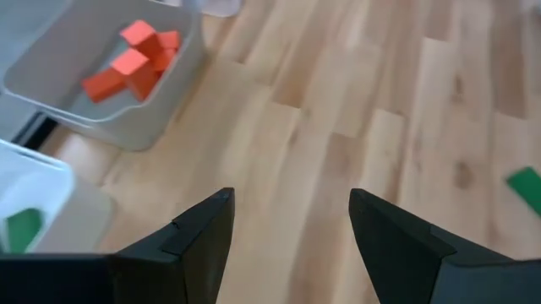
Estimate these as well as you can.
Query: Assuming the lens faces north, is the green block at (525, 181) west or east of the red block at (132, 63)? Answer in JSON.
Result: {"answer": "east"}
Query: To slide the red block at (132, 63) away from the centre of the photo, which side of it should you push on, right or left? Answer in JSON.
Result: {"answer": "right"}
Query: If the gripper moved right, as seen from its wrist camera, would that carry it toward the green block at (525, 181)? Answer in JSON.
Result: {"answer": "yes"}
